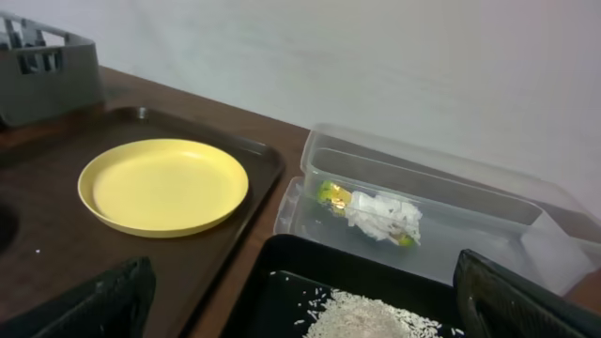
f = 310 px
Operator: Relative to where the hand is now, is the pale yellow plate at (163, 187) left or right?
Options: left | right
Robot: left
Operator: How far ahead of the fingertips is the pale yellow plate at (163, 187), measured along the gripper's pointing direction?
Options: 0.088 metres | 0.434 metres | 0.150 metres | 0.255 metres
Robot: 0.255 metres
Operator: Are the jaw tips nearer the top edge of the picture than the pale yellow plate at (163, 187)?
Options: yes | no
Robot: no
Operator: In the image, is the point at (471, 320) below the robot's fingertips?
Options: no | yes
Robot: yes
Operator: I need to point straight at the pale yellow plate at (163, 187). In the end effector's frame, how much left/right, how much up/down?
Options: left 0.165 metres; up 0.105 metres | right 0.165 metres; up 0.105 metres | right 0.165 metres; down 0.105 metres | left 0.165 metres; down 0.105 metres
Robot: left 0.165 metres; down 0.105 metres
